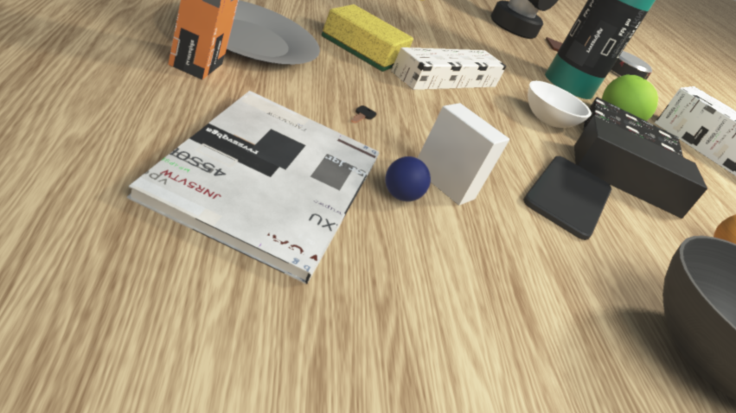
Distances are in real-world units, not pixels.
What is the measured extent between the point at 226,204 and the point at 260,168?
60 mm

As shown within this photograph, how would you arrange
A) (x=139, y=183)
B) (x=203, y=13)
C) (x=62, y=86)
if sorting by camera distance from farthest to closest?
1. (x=203, y=13)
2. (x=62, y=86)
3. (x=139, y=183)

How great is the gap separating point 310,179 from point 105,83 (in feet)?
0.644

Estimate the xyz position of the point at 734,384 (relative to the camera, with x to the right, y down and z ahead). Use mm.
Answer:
(267, 130, 444)

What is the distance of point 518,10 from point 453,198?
2.364 ft

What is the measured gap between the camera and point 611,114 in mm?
864

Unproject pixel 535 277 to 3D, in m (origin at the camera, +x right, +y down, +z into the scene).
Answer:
(0.144, 0.061, 0.520)

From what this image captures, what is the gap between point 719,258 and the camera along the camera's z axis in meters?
0.552

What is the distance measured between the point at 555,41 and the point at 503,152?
61.6 centimetres

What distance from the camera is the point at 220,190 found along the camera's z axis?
439 mm

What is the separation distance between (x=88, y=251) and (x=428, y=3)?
898 millimetres

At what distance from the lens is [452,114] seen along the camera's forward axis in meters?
0.551

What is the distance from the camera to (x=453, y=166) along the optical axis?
0.562 meters

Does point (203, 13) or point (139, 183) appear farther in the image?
point (203, 13)

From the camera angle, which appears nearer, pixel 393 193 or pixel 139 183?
pixel 139 183

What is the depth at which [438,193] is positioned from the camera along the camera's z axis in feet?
1.883

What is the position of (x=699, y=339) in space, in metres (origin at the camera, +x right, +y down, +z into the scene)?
(0.246, 0.099, 0.453)

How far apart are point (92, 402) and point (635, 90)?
0.849 m

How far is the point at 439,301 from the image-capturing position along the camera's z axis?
0.448 m

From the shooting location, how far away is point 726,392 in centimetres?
46.3

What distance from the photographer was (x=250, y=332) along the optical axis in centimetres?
36.0

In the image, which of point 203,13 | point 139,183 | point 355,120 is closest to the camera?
point 139,183
